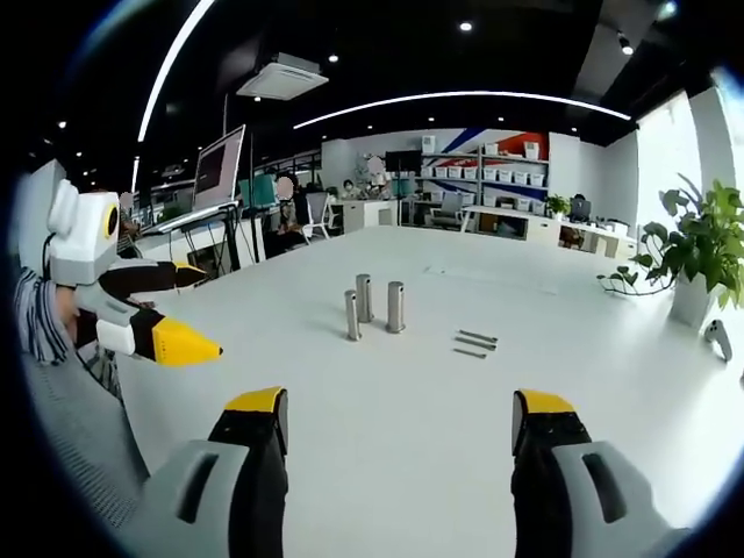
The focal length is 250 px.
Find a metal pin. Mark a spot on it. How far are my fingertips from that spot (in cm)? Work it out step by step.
Where the fingertips would meet: pixel (394, 396), depth ≈ 12.5 cm
Metal pin: pixel (396, 326), depth ≈ 31.1 cm
Ahead = object depth - fingertip depth = 31.1 - 12.5 = 18.6 cm
Right of the fingertips ≈ 0.9 cm
Down from the fingertips ≈ -0.8 cm
Straight-line distance = sqrt(ahead^2 + right^2 + down^2) = sqrt(18.6^2 + 0.9^2 + (-0.8)^2) = 18.6 cm
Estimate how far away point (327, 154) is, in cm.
525.1
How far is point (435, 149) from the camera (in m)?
4.889
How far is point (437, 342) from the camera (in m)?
0.293
